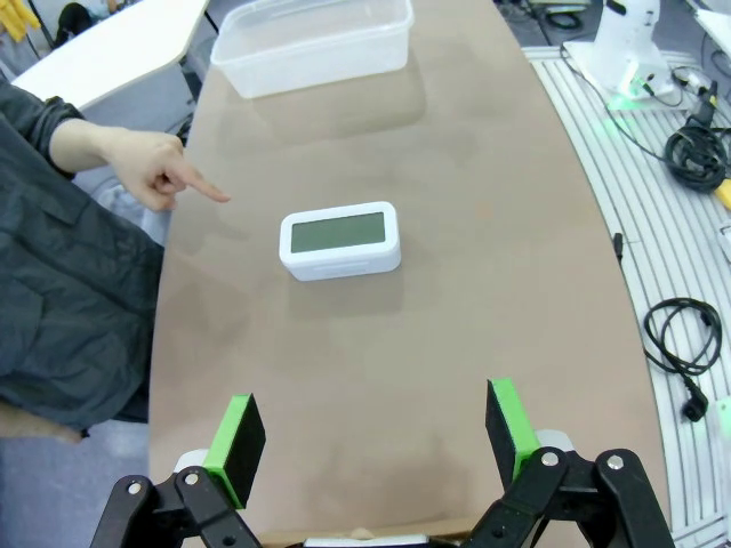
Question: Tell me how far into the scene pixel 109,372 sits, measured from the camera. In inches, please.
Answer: 20.9 in

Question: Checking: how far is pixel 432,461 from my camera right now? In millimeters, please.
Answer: 393 mm

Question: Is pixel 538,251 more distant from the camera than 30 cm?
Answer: Yes

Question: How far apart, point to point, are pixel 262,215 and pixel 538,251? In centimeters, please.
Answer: 36.1 cm

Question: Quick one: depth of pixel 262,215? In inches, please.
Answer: 21.6 in

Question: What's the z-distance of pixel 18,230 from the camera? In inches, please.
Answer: 15.4 in

